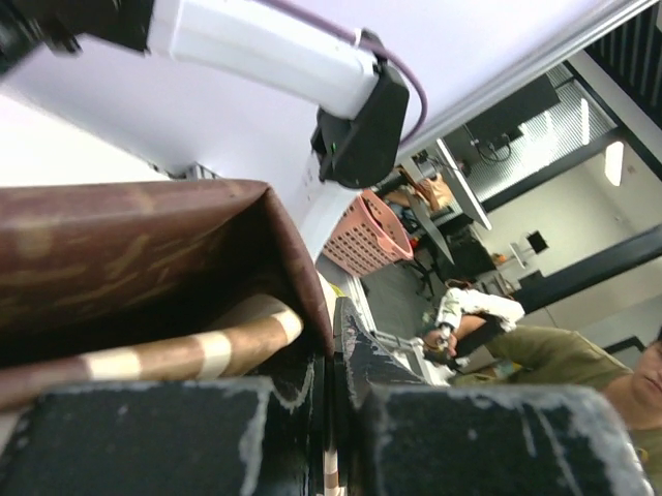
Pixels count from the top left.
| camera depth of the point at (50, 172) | 50.3cm. |
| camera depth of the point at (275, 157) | 84.9cm. |
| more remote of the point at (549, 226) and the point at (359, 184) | The point at (549, 226). |
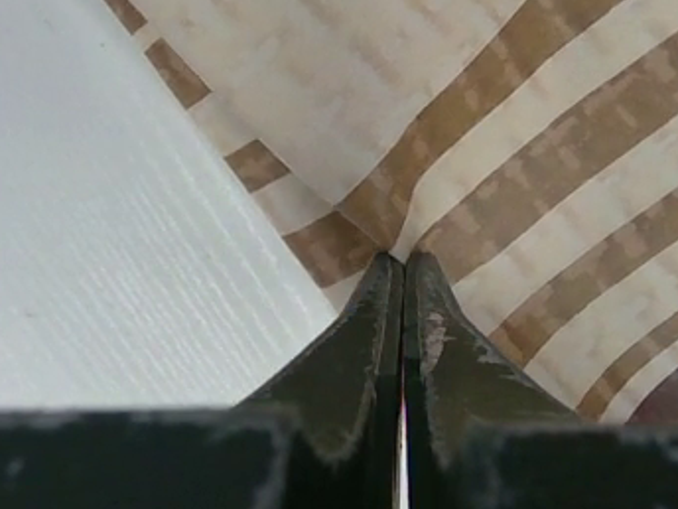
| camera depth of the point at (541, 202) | 15.3cm. |
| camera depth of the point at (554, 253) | 15.6cm. |
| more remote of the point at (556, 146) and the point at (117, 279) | The point at (117, 279). |
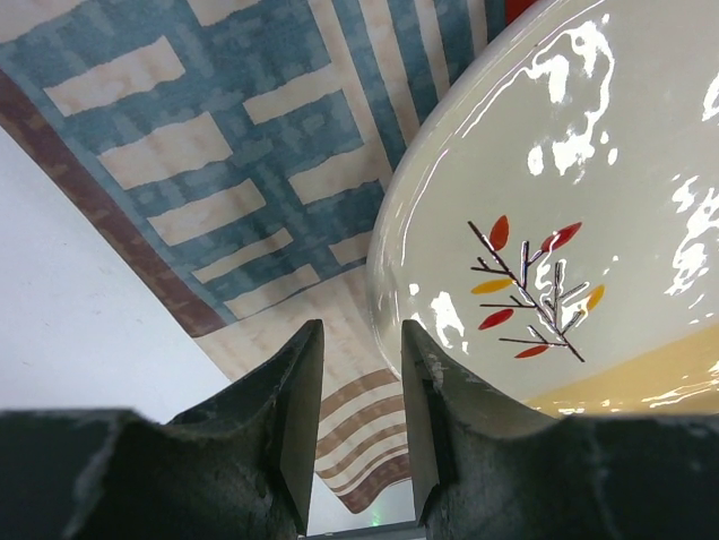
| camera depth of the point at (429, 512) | 8.4cm. |
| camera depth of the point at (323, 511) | 29.8cm. |
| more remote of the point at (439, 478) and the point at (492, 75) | The point at (492, 75). |
